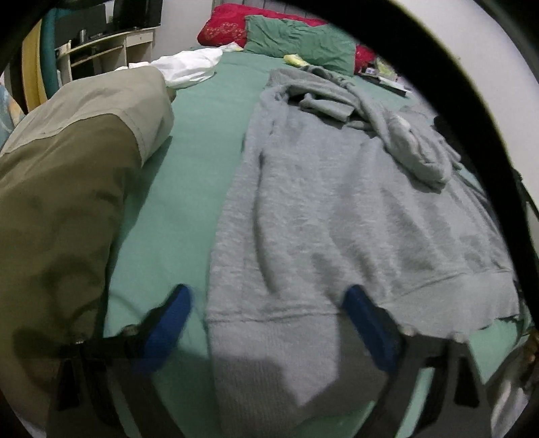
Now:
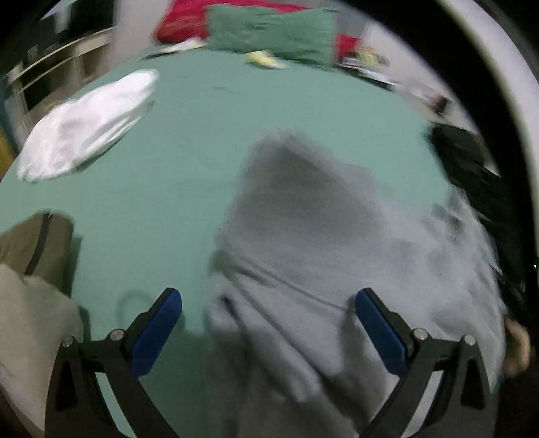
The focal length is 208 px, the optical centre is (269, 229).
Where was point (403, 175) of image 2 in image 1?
hidden
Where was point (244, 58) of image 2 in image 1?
[281, 60]
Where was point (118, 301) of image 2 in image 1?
[198, 132]
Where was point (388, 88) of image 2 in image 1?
[404, 95]
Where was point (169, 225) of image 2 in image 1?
[240, 111]
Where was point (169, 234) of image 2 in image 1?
[241, 114]
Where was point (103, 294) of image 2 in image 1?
[186, 130]
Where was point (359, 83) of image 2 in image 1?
[379, 89]
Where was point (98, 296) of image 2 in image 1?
[181, 131]
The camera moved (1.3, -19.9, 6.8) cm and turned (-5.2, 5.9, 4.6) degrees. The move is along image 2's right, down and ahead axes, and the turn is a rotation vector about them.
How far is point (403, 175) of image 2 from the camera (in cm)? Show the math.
Match in image 1: hidden, so can't triangulate
Depth ≈ 33.8 cm
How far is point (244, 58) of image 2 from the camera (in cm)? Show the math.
Match in image 1: (281, 60)
Lens distortion: too large to triangulate
Depth ≈ 59.7 cm
